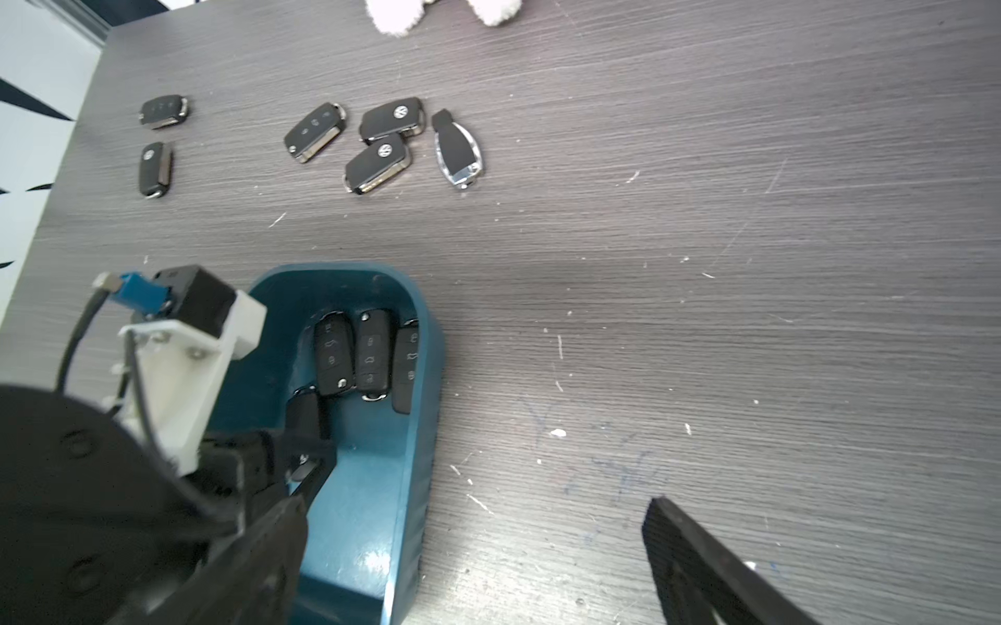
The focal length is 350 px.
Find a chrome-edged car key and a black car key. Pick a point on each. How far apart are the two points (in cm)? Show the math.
Chrome-edged car key: at (158, 154), depth ≈ 43.6 cm
Black car key: at (325, 122), depth ≈ 36.1 cm
Gap across the image ≈ 24.2 cm
Depth gap = 43.6 − 36.1 = 7.5 cm
Total distance = √(gap across the image² + depth gap²) = √(24.2² + 7.5²) = 25.3 cm
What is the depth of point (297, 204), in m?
0.369
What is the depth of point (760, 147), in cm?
25.0
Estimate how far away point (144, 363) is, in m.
0.162
